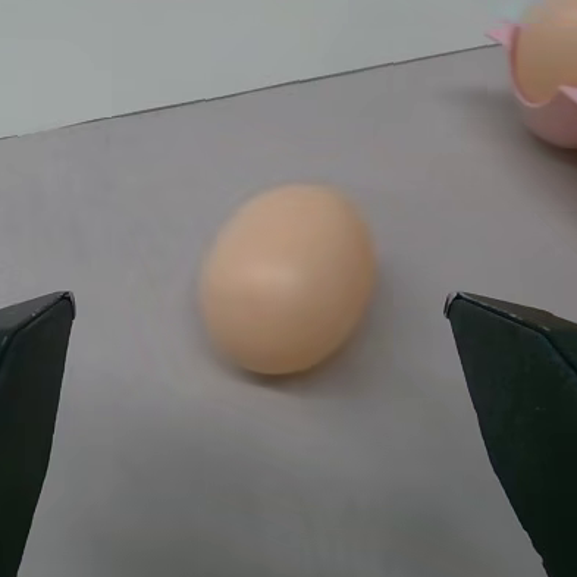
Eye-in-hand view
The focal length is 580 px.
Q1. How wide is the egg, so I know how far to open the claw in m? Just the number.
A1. 0.042

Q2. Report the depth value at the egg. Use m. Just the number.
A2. 0.129

